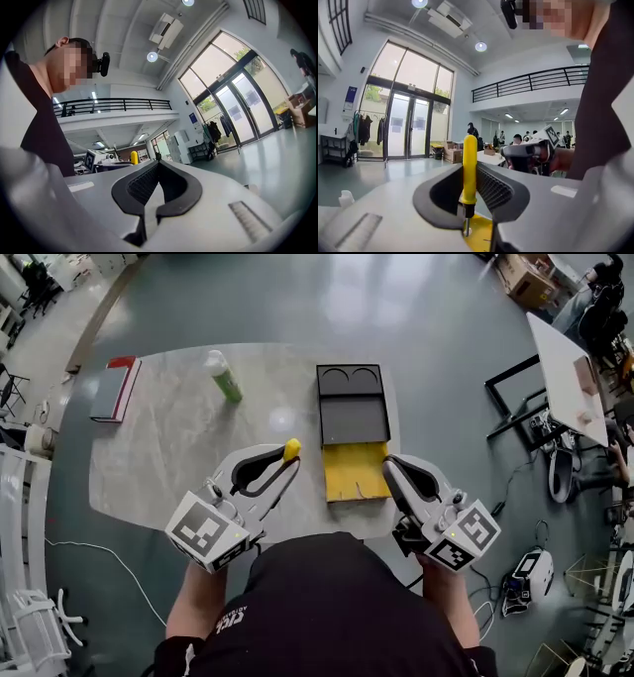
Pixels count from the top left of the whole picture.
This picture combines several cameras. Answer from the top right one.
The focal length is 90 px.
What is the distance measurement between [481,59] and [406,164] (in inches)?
255.51

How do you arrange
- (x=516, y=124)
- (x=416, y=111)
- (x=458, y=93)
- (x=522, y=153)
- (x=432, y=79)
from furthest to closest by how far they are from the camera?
(x=516, y=124) > (x=458, y=93) > (x=432, y=79) > (x=416, y=111) > (x=522, y=153)

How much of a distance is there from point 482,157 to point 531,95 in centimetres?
305.5

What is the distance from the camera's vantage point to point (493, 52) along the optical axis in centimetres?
400.7

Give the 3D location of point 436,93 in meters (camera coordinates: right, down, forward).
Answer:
(-1.768, -1.463, 3.539)

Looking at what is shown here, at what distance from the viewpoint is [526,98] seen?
10.226ft

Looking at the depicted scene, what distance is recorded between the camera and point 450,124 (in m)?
3.917

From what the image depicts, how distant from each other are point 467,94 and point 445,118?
1891mm

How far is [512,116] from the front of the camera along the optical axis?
5394mm

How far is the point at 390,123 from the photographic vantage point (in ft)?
6.908

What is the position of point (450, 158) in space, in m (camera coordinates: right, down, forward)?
(-0.948, 1.241, 3.128)

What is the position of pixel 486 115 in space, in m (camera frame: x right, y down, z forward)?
(0.752, -0.744, 6.208)

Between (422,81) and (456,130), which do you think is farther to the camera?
(456,130)

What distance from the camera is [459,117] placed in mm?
4235

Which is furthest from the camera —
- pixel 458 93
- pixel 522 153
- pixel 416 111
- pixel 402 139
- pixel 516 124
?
pixel 516 124

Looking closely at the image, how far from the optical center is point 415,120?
282.4 cm

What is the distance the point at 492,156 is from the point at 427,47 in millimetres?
4776

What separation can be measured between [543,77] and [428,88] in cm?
484.3

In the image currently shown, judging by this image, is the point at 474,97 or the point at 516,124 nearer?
the point at 474,97

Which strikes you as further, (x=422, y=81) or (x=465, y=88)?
(x=465, y=88)

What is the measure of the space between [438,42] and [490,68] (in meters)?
3.040

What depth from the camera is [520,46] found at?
317.2 centimetres

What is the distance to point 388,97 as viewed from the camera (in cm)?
197.9
